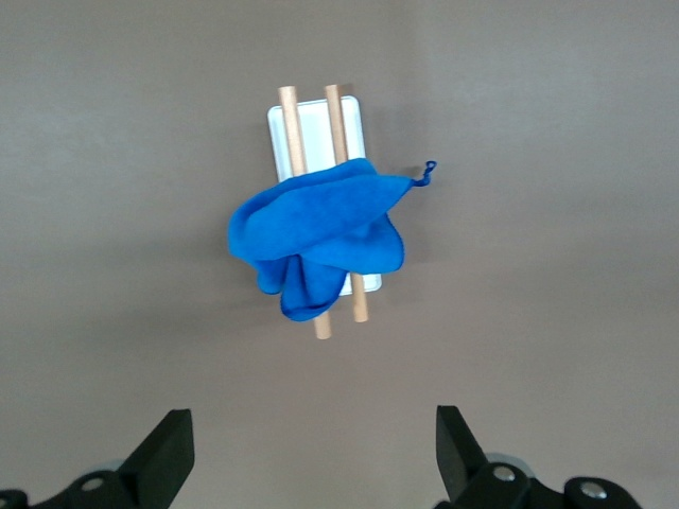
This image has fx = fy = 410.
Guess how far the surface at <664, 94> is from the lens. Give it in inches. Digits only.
19.5

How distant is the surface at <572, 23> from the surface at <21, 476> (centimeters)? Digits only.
93.7

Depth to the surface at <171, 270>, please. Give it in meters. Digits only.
0.524

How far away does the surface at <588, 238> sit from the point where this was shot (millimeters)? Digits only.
532

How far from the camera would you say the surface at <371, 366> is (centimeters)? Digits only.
56.4

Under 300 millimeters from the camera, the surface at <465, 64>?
no

